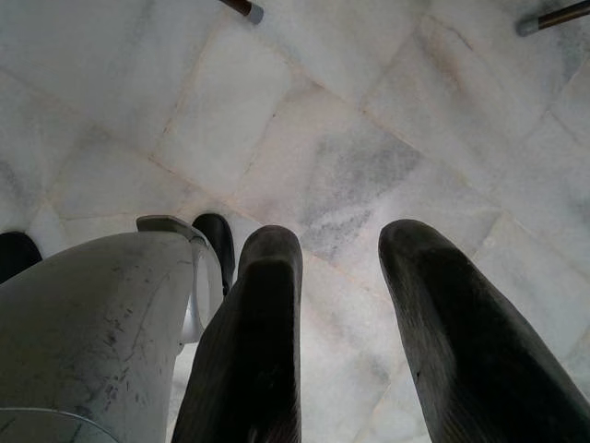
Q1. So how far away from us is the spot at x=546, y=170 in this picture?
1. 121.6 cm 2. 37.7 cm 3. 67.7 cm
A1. 3

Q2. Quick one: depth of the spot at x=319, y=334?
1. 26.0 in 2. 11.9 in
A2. 1

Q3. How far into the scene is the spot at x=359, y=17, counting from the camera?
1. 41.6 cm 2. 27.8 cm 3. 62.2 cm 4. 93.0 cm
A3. 3

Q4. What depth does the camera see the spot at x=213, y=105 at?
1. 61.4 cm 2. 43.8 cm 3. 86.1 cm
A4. 1

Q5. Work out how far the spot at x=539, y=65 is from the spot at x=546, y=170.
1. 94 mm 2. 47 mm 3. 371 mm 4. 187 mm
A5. 4

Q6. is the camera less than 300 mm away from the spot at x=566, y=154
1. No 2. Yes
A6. 1

